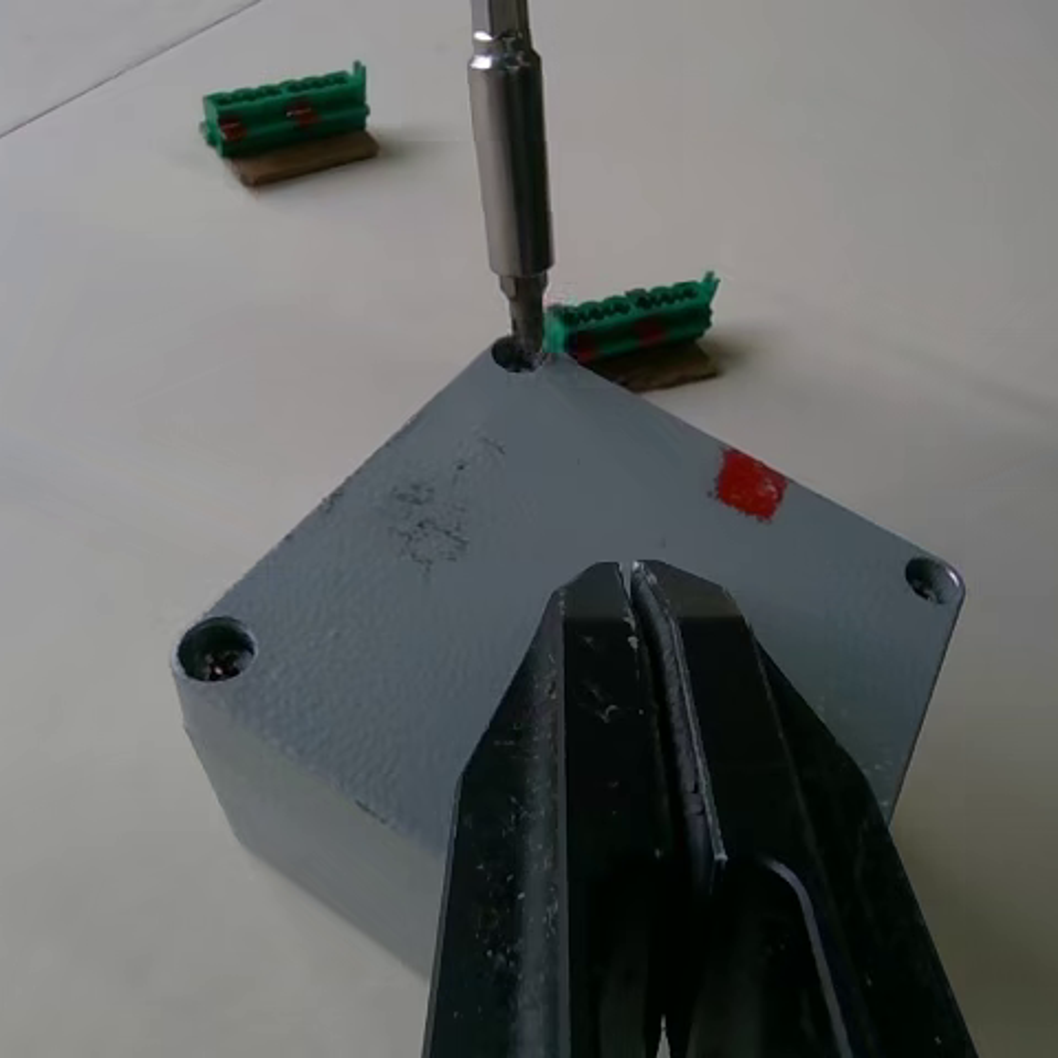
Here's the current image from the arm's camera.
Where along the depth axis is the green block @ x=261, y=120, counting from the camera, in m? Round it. 0.23
